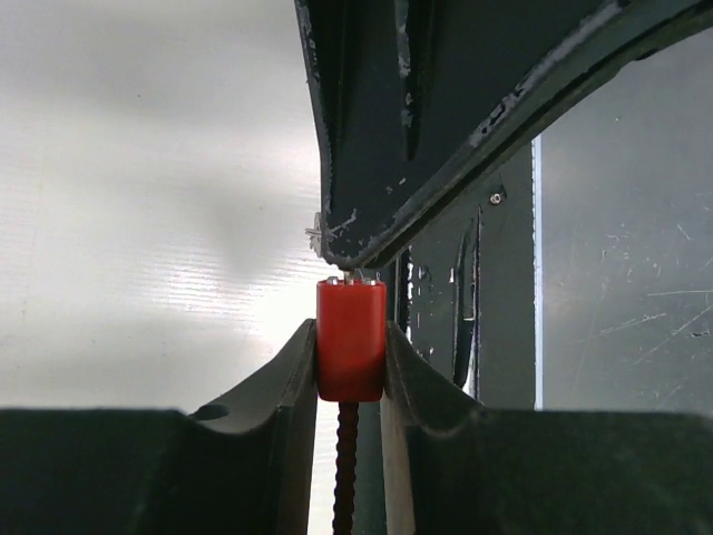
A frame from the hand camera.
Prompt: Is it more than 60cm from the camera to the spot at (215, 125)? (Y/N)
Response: N

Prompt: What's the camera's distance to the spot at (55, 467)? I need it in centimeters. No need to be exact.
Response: 3cm

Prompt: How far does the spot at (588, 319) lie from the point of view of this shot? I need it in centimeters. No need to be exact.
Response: 39cm

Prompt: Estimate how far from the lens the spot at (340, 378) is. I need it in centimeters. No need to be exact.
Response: 11cm

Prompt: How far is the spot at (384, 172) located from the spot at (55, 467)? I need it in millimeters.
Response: 83mm

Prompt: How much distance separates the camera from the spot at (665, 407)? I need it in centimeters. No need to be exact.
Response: 41cm

